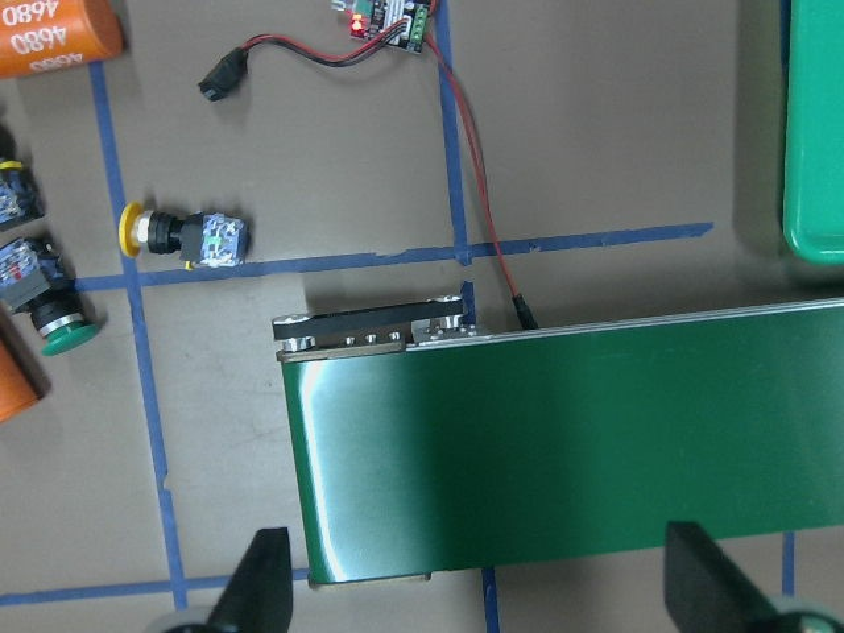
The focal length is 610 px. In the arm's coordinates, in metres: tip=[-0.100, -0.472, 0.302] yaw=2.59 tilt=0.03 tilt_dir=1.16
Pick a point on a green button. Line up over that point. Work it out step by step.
Green button: at (46, 309)
Spot straight below the gripper: (443, 358)
Offset right in the picture: about -0.288 m
Offset up in the picture: about 0.028 m
Picture right, in the arm's axes = (cos(yaw), sin(yaw)) = (cos(2.59), sin(2.59)) = (-0.852, 0.524)
Picture up, in the arm's axes = (-sin(yaw), cos(yaw)) = (-0.524, -0.852)
Move = offset right * picture right + offset up * picture up = -0.288 * (-0.852, 0.524) + 0.028 * (-0.524, -0.852) = (0.231, -0.175) m
New position = tip + move = (-0.100, -0.472) + (0.231, -0.175) = (0.131, -0.647) m
Length of the move = sqrt(0.231^2 + (-0.175)^2) = 0.290 m
Lined up to begin with (within 0.02 m)? 0.290 >= 0.02, so no
